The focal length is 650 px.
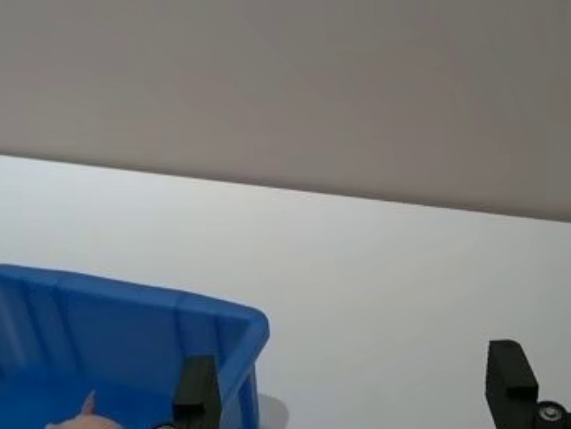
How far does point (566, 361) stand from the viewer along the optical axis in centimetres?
38.6

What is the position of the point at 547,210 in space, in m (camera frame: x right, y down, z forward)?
(0.219, -0.003, 0.524)

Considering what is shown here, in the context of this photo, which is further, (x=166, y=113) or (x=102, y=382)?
(x=166, y=113)

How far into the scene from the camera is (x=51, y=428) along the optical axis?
1.134ft

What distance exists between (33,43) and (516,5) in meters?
0.424

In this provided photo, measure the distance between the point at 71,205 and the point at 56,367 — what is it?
215 millimetres

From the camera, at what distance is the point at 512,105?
1.604ft

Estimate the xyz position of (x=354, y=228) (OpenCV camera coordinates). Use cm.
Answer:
(5.7, 1.1, 52.4)

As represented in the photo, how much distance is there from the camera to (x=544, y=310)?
425 mm

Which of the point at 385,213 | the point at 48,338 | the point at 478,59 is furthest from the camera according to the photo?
the point at 385,213

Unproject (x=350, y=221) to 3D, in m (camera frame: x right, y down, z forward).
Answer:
(0.055, 0.006, 0.531)

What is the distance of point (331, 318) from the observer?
17.13 inches

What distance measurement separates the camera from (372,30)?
19.49 inches

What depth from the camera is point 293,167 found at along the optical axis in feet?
1.911

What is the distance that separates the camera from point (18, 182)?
2.044 ft

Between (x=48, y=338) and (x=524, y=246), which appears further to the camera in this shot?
(x=524, y=246)

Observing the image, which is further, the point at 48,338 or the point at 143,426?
the point at 48,338

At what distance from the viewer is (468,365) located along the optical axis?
390 mm

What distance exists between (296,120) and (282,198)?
0.229 feet

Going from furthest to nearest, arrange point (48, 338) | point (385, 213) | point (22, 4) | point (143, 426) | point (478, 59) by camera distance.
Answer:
point (22, 4) → point (385, 213) → point (478, 59) → point (48, 338) → point (143, 426)

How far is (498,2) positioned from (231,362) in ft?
1.057

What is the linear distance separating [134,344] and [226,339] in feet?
0.196

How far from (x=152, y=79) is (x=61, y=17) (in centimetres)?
9.6
